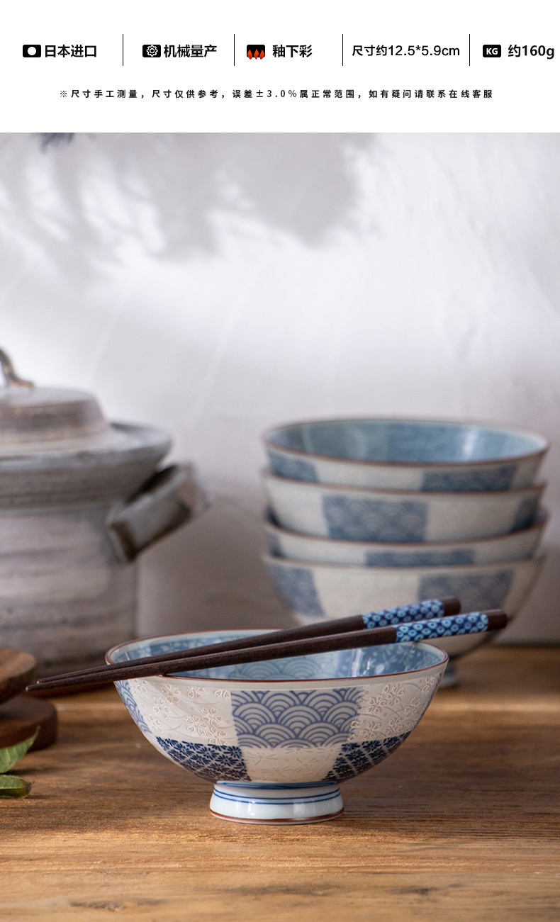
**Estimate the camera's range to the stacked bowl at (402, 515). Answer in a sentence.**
The distance from the camera to the stacked bowl at (402, 515) is 70.6cm.

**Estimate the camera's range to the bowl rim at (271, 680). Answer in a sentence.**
From the viewpoint of this photo, the bowl rim at (271, 680) is 52.7cm away.

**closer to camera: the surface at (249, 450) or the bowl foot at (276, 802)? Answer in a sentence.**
In the depth comparison of the surface at (249, 450) and the bowl foot at (276, 802), the closer one is the bowl foot at (276, 802).

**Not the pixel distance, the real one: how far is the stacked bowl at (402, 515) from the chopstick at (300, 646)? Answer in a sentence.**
From the stacked bowl at (402, 515) to the chopstick at (300, 646) it is 17.4cm.

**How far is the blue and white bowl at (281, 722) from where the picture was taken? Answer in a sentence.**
Seen from the camera, the blue and white bowl at (281, 722) lies at a depth of 52.9cm.

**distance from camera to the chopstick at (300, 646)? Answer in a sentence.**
Measured from the camera, the chopstick at (300, 646) is 54.4cm away.

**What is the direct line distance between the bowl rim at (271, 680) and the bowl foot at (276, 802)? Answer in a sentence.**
The distance separating the bowl rim at (271, 680) and the bowl foot at (276, 802) is roughly 5.8cm.

